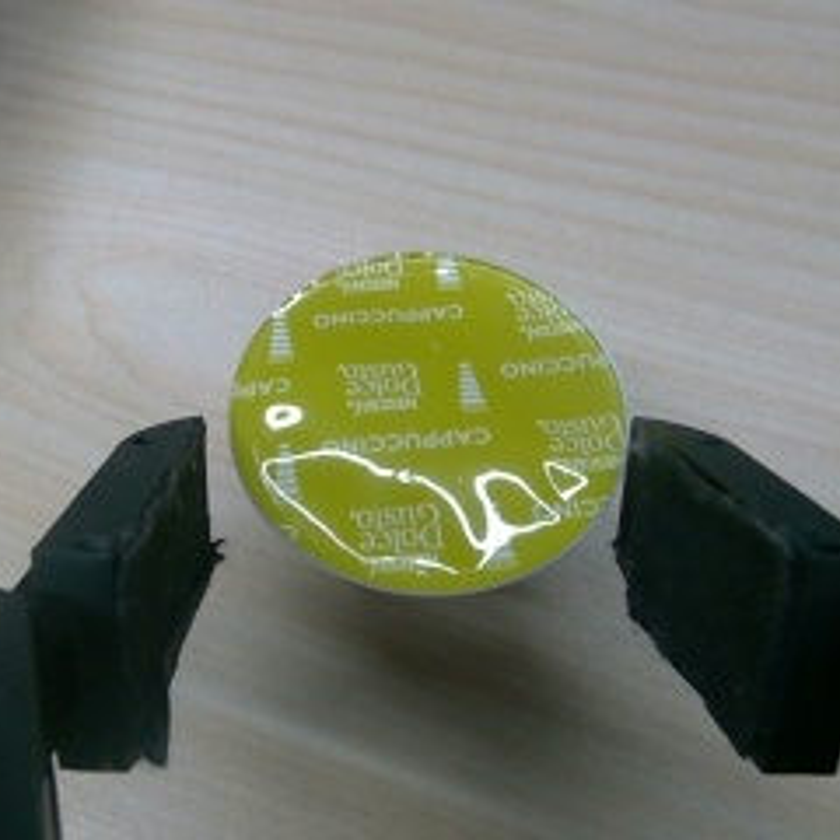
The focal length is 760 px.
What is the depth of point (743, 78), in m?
0.165
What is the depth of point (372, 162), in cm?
16.3
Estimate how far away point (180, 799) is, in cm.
11.8
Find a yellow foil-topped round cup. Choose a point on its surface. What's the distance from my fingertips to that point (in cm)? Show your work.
Where the fingertips would meet: at (408, 463), depth ≈ 11.2 cm
Yellow foil-topped round cup: at (428, 418), depth ≈ 8.6 cm
Forward = object depth - fingertip depth = 8.6 - 11.2 = -2.6 cm
Right of the fingertips ≈ 0.0 cm
Down from the fingertips ≈ -0.7 cm
Distance = sqrt(forward^2 + right^2 + down^2) = sqrt((-2.6)^2 + 0.0^2 + (-0.7)^2) = 2.7 cm
